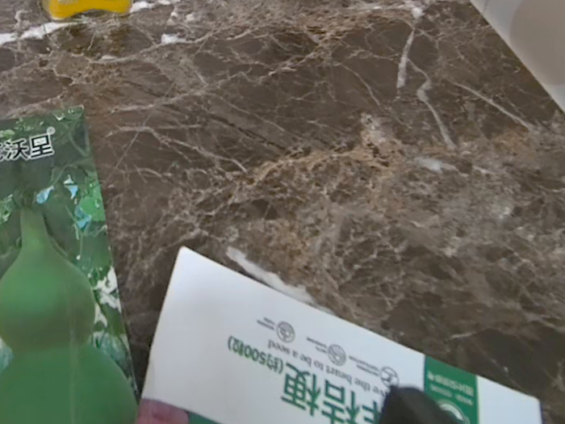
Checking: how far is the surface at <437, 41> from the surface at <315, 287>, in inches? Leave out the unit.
6.1
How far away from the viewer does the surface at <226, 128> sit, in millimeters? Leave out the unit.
226
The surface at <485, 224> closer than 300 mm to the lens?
Yes
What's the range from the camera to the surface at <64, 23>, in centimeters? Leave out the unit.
22.6
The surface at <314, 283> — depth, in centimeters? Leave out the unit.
20.4
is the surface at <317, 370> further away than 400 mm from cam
No
